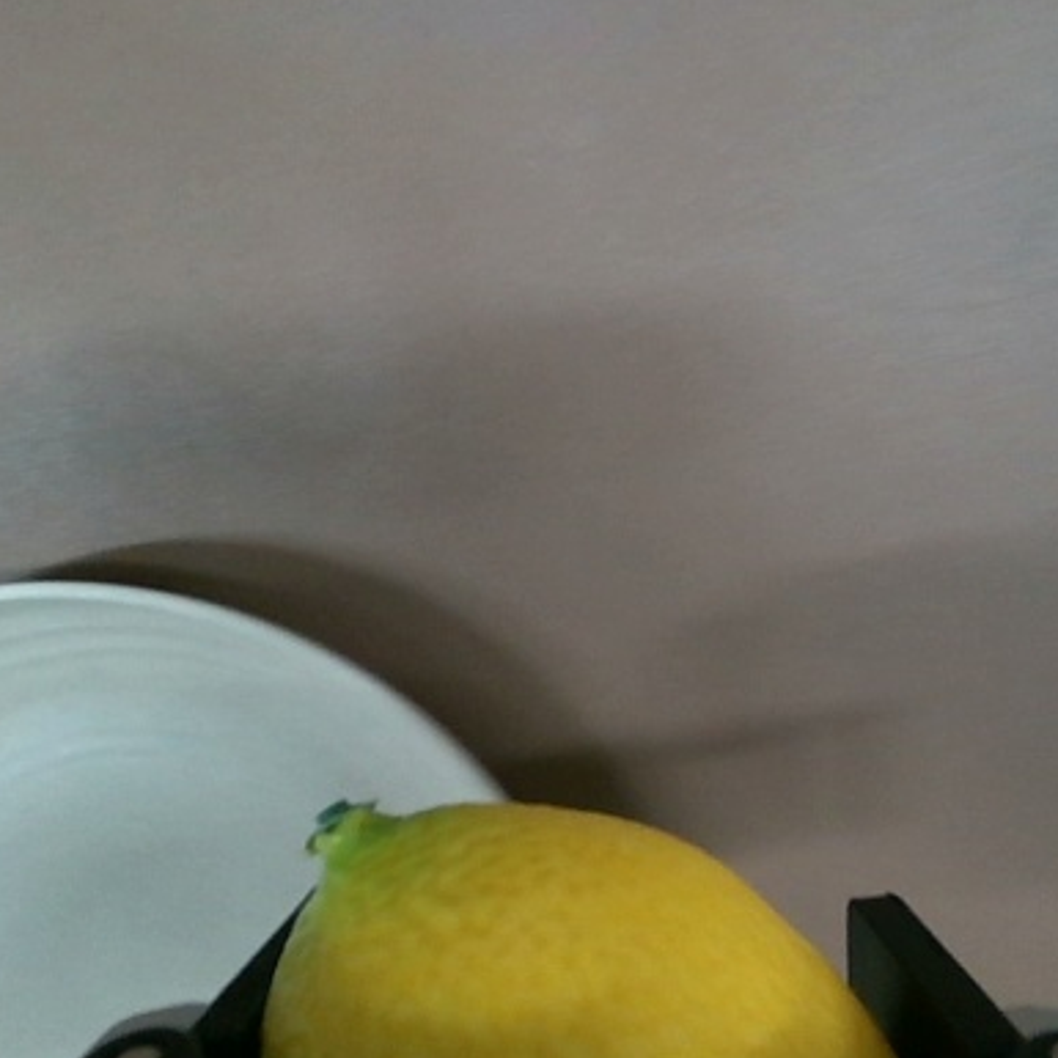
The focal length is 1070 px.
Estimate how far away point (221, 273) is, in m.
0.20
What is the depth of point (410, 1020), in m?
0.10
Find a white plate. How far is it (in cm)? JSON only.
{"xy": [64, 784], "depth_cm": 21.0}
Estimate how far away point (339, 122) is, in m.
0.20
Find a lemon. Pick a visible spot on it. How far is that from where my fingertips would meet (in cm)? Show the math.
Where the fingertips would meet: at (615, 908), depth: about 16.4 cm
Lemon: at (523, 990), depth: about 10.2 cm
Forward = object depth - fingertip depth = 10.2 - 16.4 = -6.2 cm
Right of the fingertips: about -0.5 cm
Down from the fingertips: about -1.4 cm
Total distance = sqrt(forward^2 + right^2 + down^2) = sqrt((-6.2)^2 + (-0.5)^2 + (-1.4)^2) = 6.4 cm
